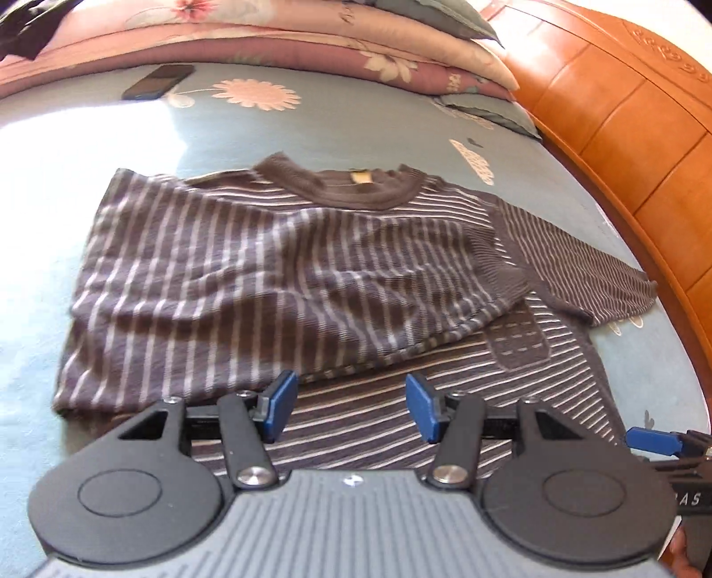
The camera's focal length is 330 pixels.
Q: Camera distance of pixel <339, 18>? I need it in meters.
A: ~0.520 m
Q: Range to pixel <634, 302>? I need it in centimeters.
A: ~47.7 cm
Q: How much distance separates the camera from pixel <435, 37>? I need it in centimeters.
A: ~62.2 cm
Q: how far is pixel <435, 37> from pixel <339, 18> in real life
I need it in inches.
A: ~10.5 in
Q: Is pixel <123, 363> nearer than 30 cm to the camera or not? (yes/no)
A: Yes
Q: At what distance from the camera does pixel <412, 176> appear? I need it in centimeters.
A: ~40.1 cm
